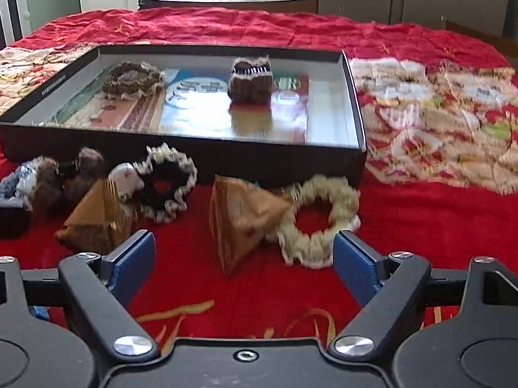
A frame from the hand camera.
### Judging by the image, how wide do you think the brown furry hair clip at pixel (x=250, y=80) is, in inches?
1.8 inches

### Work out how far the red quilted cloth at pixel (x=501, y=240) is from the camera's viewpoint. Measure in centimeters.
21.8 centimeters

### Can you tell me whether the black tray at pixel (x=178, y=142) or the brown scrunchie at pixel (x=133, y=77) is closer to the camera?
the black tray

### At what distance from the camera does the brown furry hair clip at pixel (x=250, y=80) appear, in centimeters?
37.0 centimeters

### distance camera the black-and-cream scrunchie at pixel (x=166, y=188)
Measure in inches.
9.7 inches

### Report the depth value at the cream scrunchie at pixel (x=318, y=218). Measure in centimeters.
24.6 centimeters

